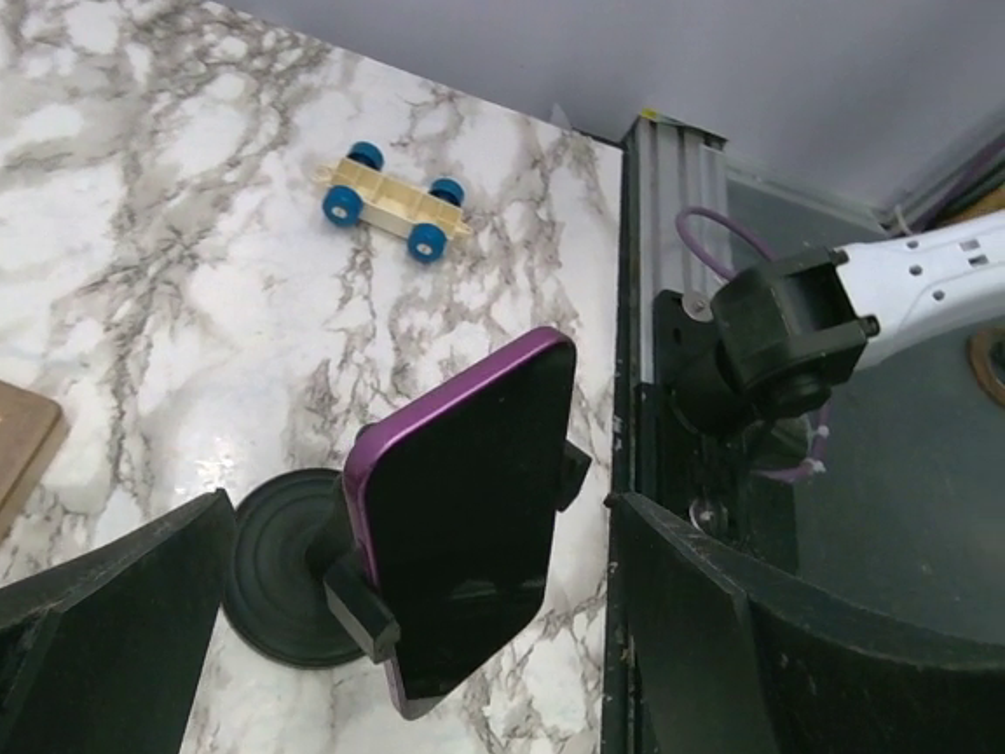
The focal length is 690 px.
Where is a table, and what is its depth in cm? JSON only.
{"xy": [152, 262], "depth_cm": 43.7}
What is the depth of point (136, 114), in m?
0.480
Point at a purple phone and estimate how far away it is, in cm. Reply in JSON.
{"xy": [473, 461], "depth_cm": 16.9}
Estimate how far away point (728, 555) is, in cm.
10.6
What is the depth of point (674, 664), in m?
0.111
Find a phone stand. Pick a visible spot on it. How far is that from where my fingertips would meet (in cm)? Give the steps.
Where the fingertips would meet: at (422, 513), depth ≈ 14.9 cm
Phone stand: at (276, 578), depth ≈ 37.0 cm
Ahead = object depth - fingertip depth = 37.0 - 14.9 = 22.1 cm
Right of the fingertips ≈ -8.8 cm
Down from the fingertips ≈ 6.3 cm
Straight-line distance = √(ahead² + right² + down²) = √(22.1² + (-8.8)² + 6.3²) = 24.6 cm
